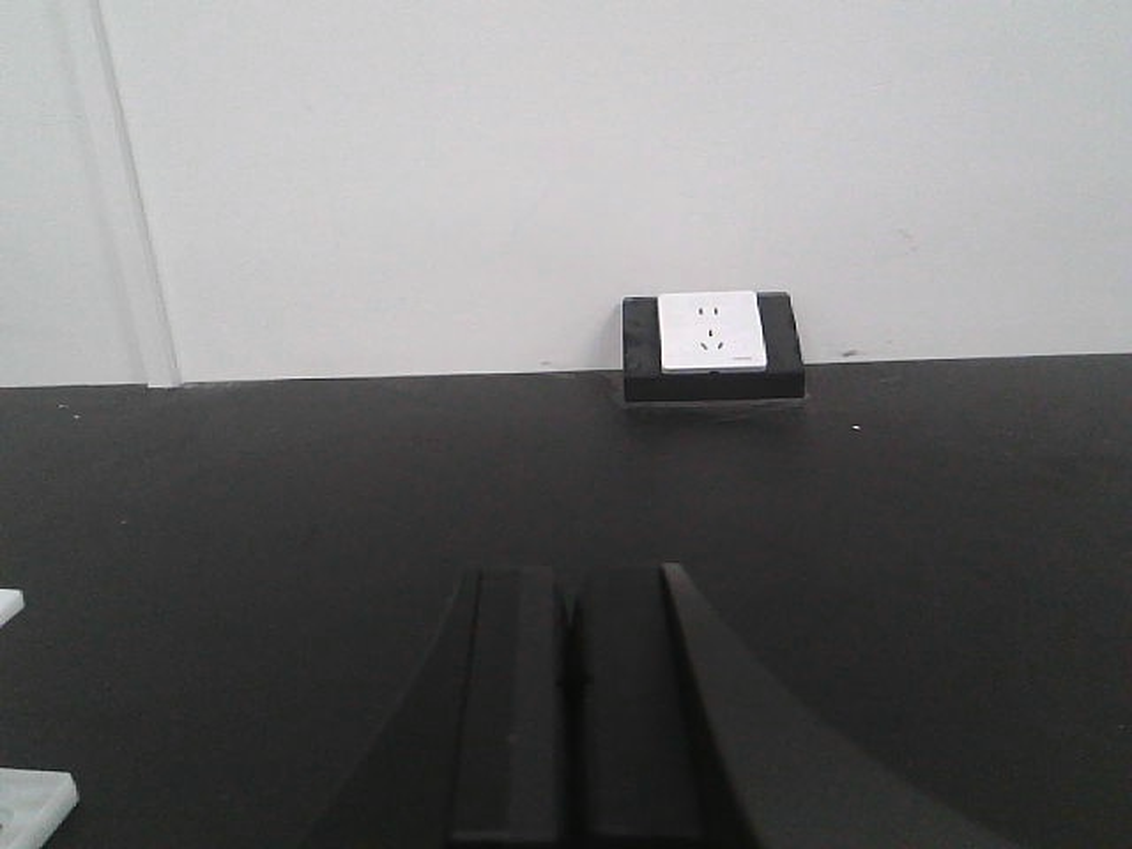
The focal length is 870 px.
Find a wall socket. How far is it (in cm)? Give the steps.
Position in the image: (710, 328)
Endpoints: (660, 334), (760, 330)
Span in pixels = sqrt((760 - 660)**2 + (334 - 330)**2) = 100 px
Physical span ~ 8.3 cm
Distance from the camera = focal length * physical span / span in pixels = 870 * 8.3 / 100 = 72.2 cm
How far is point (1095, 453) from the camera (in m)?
0.578
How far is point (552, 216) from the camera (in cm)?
76.4
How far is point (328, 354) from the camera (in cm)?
81.6
